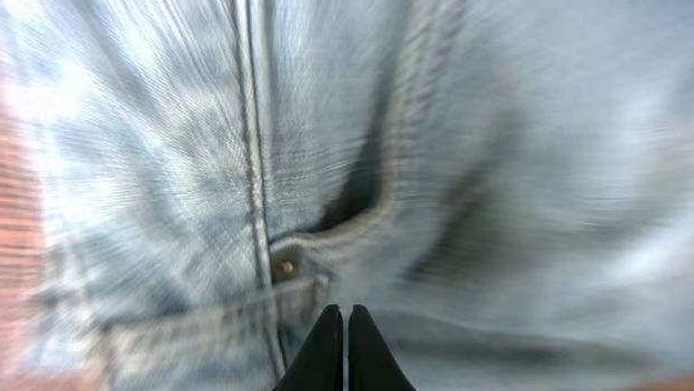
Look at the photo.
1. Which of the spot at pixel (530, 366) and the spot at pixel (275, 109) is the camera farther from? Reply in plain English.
The more distant is the spot at pixel (530, 366).
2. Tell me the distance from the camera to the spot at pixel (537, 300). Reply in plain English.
It's about 165 millimeters away.
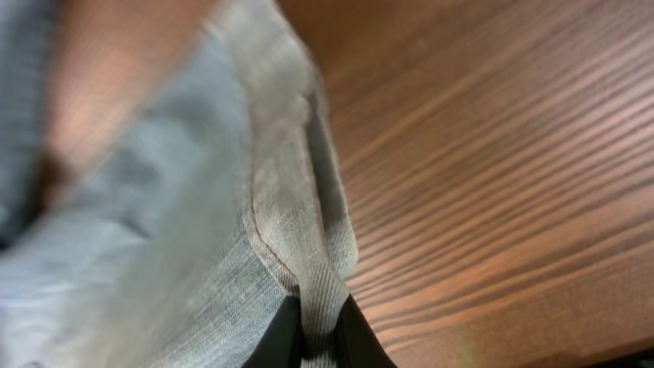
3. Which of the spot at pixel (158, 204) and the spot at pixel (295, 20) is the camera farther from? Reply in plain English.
The more distant is the spot at pixel (158, 204).
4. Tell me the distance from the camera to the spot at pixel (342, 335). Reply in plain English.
It's about 68 millimeters away.
